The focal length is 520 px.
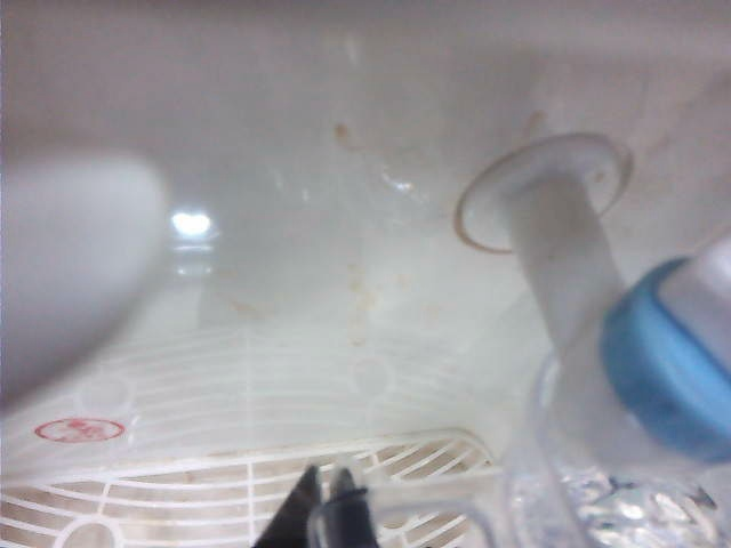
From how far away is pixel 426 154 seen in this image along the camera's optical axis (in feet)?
0.274

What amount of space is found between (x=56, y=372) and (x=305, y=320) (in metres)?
0.064

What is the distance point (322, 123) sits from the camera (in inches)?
2.93

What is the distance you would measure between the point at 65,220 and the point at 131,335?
4.5cm

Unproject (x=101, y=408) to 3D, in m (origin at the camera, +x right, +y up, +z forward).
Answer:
(-0.082, -0.040, 0.156)

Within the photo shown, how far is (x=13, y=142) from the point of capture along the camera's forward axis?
0.069 metres

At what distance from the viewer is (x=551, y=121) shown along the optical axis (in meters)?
0.081

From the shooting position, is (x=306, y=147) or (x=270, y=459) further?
(x=270, y=459)

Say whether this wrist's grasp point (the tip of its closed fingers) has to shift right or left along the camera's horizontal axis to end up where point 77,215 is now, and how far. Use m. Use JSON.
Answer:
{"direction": "left", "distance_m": 0.038}

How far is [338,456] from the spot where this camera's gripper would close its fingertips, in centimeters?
14.4

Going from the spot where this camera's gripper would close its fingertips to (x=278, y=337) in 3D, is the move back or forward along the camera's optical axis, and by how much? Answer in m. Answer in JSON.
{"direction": "forward", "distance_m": 0.039}

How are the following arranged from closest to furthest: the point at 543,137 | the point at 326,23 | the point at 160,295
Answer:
the point at 326,23 → the point at 543,137 → the point at 160,295

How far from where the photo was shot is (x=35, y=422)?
15.8 cm

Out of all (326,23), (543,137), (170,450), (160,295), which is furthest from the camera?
(170,450)

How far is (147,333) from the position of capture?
122 mm

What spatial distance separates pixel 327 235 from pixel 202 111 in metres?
0.035

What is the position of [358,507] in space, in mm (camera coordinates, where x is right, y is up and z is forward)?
(-3, -37, 83)

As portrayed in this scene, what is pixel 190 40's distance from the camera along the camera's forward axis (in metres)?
0.062

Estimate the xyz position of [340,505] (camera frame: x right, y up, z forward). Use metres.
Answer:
(-0.006, -0.037, 0.084)

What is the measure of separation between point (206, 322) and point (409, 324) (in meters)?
0.052

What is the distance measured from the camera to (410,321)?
13.8 centimetres

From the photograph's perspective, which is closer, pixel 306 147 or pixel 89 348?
pixel 306 147

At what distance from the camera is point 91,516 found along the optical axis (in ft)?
0.671

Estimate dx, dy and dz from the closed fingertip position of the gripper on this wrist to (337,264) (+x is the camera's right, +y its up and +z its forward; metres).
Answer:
(0.001, 0.040, 0.013)

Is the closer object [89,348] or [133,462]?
[89,348]

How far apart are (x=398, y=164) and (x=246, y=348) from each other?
0.245 feet

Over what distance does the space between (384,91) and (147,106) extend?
31 millimetres
